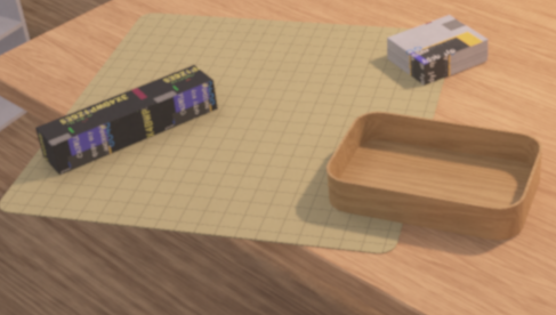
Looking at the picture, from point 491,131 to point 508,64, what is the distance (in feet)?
0.624

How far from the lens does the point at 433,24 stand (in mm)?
1239

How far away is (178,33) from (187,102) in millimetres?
200

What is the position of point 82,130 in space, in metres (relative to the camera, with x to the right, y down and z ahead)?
(-0.198, -0.027, 1.104)

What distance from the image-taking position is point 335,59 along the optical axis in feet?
4.103

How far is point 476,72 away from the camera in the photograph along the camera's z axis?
1.205 m

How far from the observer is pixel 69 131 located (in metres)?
1.105

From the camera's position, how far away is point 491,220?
0.957 m

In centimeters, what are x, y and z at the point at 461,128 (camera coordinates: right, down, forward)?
(18.1, -2.9, 106.0)

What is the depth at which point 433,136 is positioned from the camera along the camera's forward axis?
1.079 m

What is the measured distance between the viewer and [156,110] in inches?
44.92

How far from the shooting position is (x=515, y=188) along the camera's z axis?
102.2 centimetres
